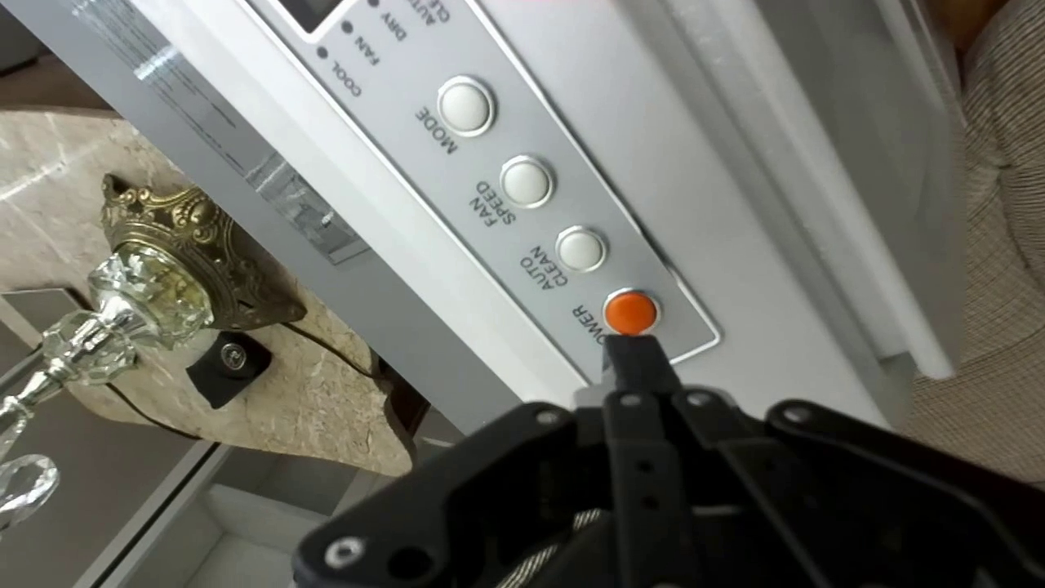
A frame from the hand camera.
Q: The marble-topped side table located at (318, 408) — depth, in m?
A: 0.797 meters.
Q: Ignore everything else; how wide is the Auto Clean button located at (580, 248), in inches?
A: 0.6 inches.
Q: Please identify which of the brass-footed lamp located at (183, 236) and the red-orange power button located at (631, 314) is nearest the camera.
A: The red-orange power button.
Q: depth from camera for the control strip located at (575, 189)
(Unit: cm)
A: 16.2 centimeters.
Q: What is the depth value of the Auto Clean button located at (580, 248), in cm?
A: 17.2 centimeters.
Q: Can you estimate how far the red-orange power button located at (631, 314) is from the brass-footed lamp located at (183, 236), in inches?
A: 20.7 inches.
